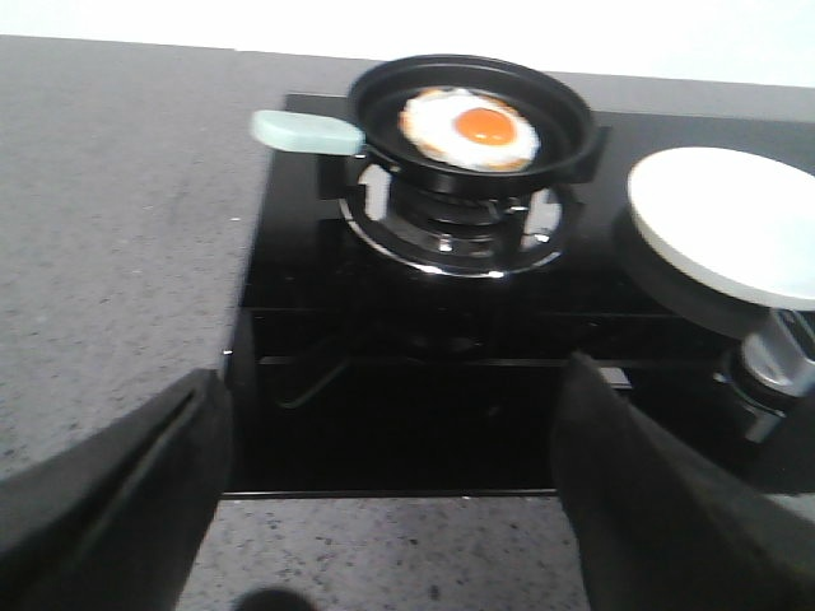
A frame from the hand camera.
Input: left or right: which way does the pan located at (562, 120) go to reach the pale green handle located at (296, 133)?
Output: Left.
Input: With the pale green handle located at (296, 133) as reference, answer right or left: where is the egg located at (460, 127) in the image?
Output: Right.
